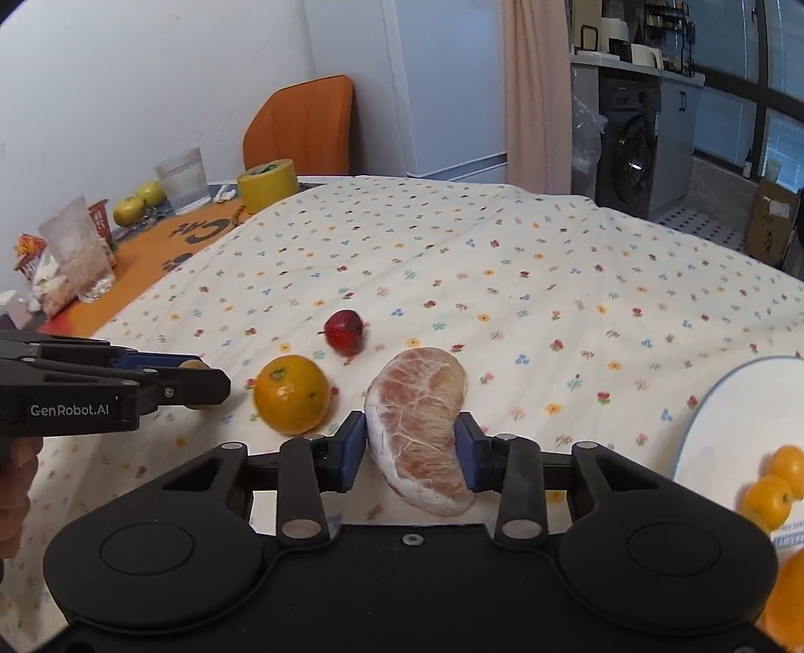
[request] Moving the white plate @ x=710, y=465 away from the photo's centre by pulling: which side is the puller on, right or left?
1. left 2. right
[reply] 2
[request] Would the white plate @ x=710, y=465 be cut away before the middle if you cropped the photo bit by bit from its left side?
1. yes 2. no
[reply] 2
